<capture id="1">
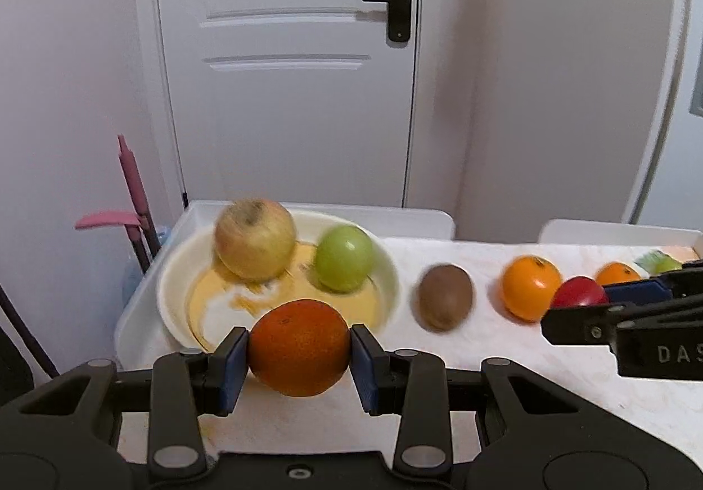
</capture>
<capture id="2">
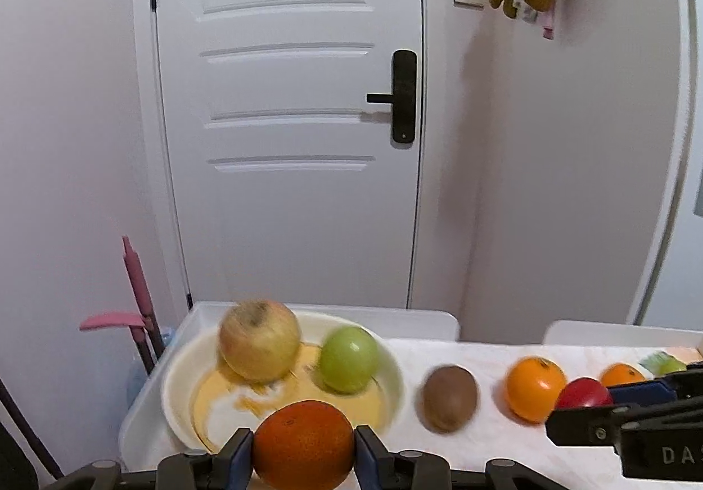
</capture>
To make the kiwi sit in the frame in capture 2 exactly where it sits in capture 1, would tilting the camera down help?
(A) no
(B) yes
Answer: B
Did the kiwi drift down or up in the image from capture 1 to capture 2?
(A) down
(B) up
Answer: A
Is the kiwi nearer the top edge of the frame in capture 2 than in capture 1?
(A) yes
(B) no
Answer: B
